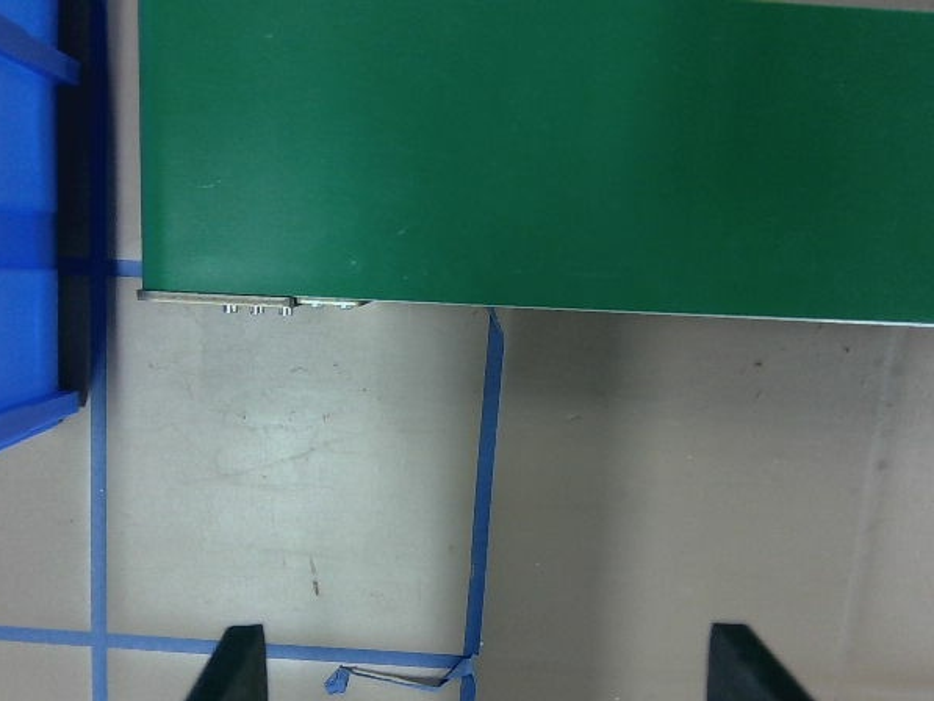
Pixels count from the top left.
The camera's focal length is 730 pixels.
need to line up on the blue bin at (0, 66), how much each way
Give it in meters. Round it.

left: 0.23, then up: 0.19

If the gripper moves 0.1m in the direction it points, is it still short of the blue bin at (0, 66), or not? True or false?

true

